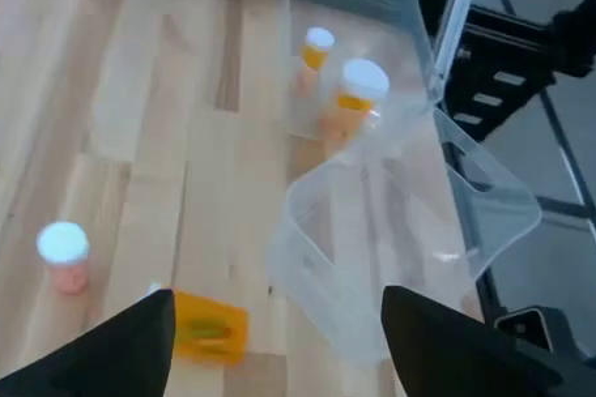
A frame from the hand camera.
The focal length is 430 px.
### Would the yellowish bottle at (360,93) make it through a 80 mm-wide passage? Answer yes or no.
yes

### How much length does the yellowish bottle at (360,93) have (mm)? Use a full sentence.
The actual length of the yellowish bottle at (360,93) is close to 88 mm.

